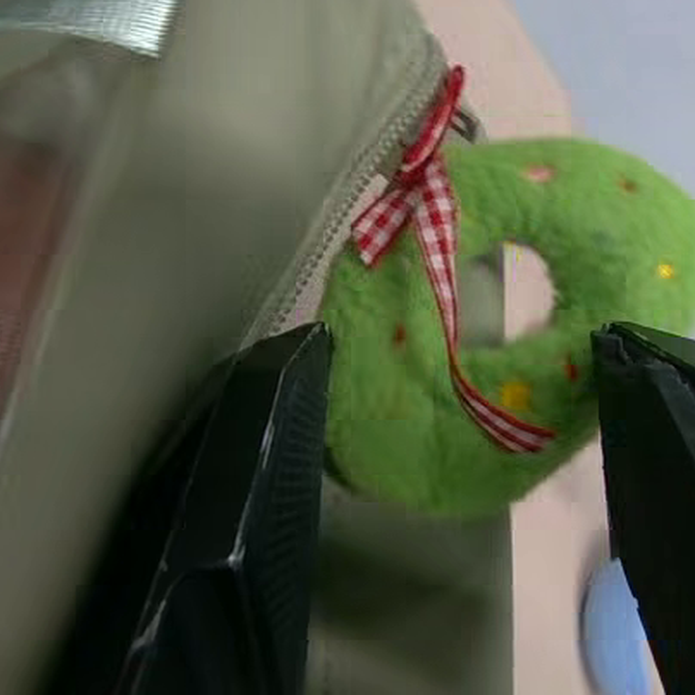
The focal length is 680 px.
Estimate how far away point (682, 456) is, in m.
0.067
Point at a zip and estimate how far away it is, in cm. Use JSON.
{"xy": [427, 67], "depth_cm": 11.5}
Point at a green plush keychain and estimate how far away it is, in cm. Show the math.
Location: (446, 427)
Opposite edges: (339, 479), (632, 157)
Apparent size = sqrt((632 - 339)^2 + (479 - 157)^2) = 435 px
Actual size ≈ 7.4 cm
Distance = focal length * actual size / apparent size = 680 * 7.4 / 435 = 11.6 cm
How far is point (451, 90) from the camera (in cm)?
11.8
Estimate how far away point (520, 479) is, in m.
0.106
